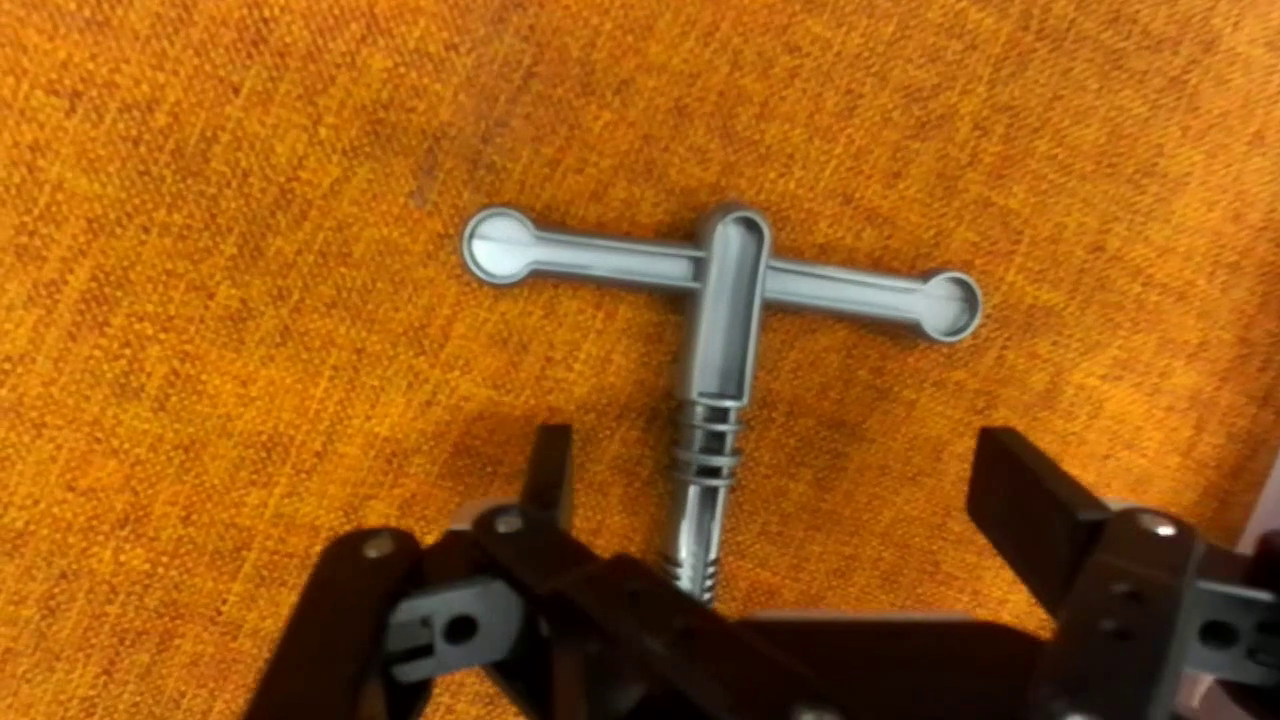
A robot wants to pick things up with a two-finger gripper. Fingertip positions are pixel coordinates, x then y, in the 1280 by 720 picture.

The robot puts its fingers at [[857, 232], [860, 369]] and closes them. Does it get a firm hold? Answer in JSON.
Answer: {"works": true}

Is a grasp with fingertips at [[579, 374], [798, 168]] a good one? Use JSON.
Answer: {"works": true}

